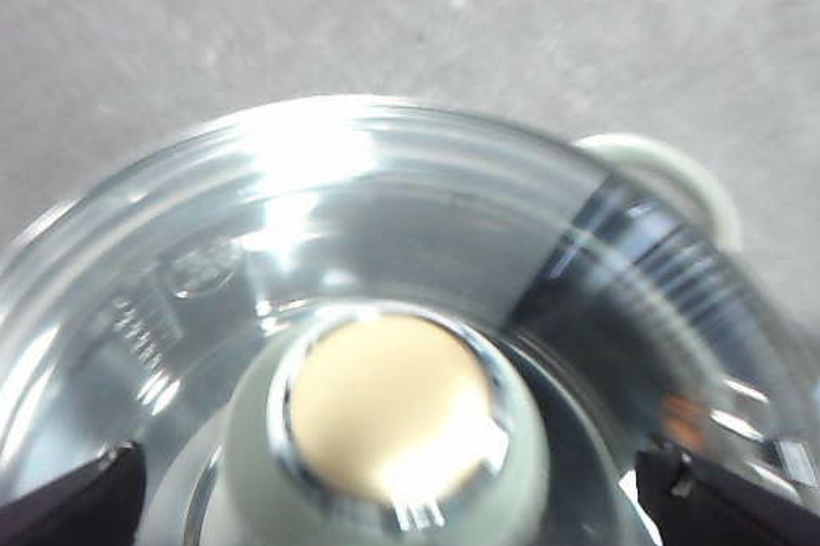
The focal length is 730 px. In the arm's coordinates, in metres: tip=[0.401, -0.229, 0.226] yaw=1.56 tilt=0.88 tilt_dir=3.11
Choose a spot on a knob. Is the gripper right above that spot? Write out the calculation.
Knob: at (383, 411)
Where the gripper would land: (393, 469)
Error right in the picture: about -0.002 m
Error up in the picture: about 0.011 m
Picture right, in the arm's axes = (cos(yaw), sin(yaw)) = (cos(1.56), sin(1.56)) = (0.011, 1.000)
Picture up, in the arm's axes = (-sin(yaw), cos(yaw)) = (-1.000, 0.011)
Move = error right * picture right + error up * picture up = -0.002 * (0.011, 1.000) + 0.011 * (-1.000, 0.011) = (-0.011, -0.002) m
Goal = tip + move = (0.401, -0.229) + (-0.011, -0.002) = (0.390, -0.231) m
Length of the move = sqrt((-0.011)^2 + (-0.002)^2) = 0.011 m
Lined up (within 0.02 m)? 0.011 < 0.02, so yes
